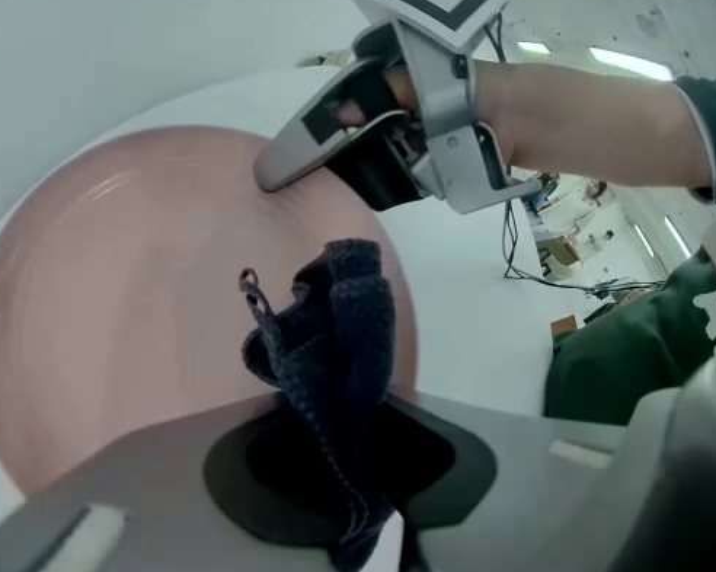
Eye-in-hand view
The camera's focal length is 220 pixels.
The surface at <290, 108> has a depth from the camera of 9 inches.
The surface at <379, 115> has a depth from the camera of 4 inches.
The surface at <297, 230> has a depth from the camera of 6 inches.
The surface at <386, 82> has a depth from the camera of 4 inches.
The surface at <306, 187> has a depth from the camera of 6 inches.
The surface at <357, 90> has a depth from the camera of 4 inches.
